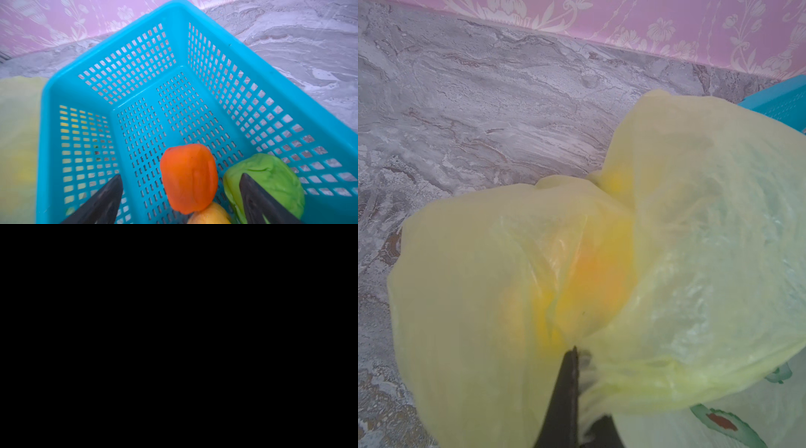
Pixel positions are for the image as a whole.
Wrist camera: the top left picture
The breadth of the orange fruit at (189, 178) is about six centimetres.
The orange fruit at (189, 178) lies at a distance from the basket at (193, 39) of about nineteen centimetres.
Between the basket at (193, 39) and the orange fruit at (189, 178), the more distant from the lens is the basket.
